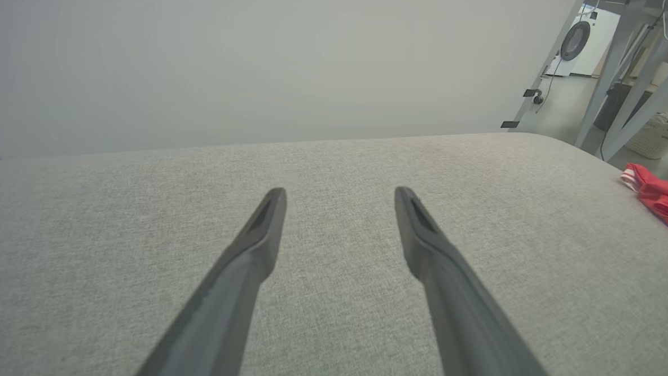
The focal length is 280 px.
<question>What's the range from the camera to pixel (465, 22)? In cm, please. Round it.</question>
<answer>Pixel (465, 22) sits about 55 cm away.</answer>
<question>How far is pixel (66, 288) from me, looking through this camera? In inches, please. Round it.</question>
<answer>Estimated at 6 in.</answer>
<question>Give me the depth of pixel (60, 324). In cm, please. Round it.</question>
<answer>Roughly 14 cm from the viewpoint.</answer>
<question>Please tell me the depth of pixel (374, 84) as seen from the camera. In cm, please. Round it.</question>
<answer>Around 58 cm.</answer>
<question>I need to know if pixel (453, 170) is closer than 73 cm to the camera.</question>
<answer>yes</answer>
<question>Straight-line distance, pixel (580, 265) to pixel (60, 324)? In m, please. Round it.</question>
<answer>The distance is about 0.37 m.</answer>
